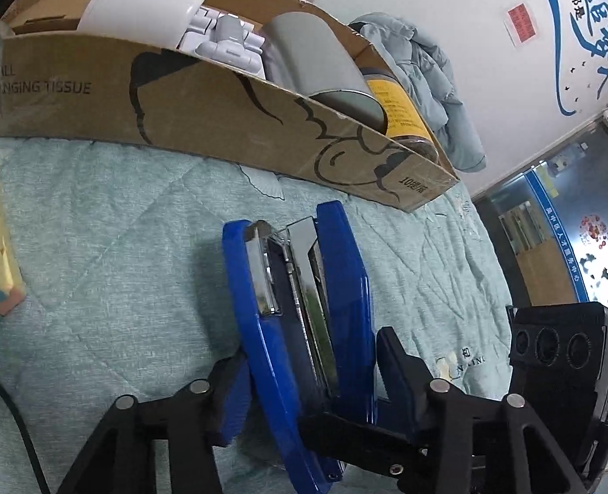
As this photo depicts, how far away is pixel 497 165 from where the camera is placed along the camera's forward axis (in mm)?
1760

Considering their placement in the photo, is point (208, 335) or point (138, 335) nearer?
point (138, 335)

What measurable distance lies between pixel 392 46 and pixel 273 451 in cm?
68.1

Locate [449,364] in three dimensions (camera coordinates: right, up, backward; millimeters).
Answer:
(144, -116, -223)

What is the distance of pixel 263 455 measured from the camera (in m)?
0.101

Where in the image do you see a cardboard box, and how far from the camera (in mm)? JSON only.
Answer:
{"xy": [215, 121], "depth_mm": 138}

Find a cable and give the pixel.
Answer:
(24, 431)

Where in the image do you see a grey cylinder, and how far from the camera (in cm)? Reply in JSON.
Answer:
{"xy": [321, 64], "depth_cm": 15.2}

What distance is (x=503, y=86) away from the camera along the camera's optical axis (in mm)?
1001

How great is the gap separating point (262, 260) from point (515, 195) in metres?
2.725

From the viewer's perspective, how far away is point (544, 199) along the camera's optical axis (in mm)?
1662

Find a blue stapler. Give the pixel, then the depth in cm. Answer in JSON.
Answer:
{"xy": [307, 310], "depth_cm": 11.7}

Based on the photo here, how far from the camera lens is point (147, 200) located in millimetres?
128

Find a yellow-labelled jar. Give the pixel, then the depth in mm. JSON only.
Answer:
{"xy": [400, 104], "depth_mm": 209}

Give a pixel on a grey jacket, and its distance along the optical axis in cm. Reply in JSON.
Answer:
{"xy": [426, 73], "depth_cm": 49.4}

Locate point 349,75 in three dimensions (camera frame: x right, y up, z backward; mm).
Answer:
(29, 117, -155)

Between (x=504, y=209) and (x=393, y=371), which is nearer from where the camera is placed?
(x=393, y=371)

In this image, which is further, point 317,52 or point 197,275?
point 317,52

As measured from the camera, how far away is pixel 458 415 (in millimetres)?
56

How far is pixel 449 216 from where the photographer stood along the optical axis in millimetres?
375

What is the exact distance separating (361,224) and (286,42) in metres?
0.173

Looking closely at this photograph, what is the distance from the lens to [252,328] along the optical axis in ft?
0.329
